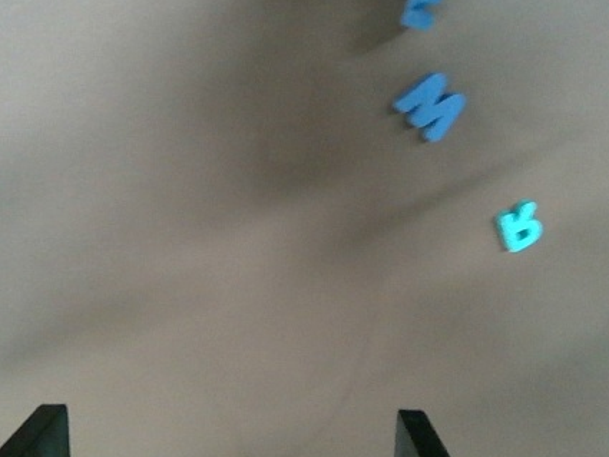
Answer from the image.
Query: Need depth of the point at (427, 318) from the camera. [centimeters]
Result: It's about 42.8 cm away.
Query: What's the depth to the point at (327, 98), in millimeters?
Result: The depth is 335 mm.
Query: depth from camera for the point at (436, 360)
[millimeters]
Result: It's roughly 449 mm from the lens.
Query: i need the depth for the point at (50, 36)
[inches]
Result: Somewhere near 11.1 in.
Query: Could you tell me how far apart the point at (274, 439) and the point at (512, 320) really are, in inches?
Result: Roughly 8.3 in.
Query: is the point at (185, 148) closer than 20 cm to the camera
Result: no
